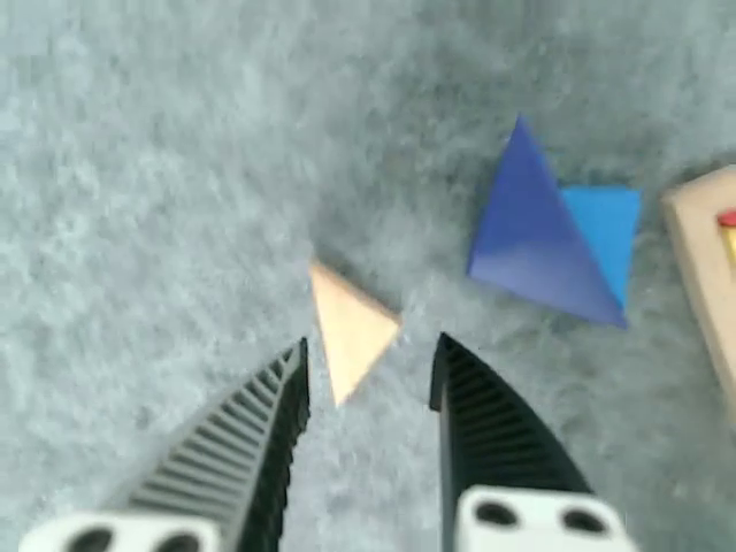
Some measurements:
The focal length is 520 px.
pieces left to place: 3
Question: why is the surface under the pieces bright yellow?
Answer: It isn't, it's mottled gray.

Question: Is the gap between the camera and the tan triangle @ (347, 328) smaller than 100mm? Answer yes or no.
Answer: no

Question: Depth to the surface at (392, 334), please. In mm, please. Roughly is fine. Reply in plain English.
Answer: Looking through the camera, the surface at (392, 334) is about 158mm away.

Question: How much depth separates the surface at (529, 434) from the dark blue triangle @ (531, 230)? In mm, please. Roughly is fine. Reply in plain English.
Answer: The depth of the dark blue triangle @ (531, 230) exceeds that of the surface at (529, 434) by 54mm.

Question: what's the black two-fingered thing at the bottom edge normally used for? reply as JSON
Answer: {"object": "gripper", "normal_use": "grasping and holding objects"}

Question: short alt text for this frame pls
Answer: Gripper above colored shapes on gray surface

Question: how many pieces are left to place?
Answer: 3 pieces

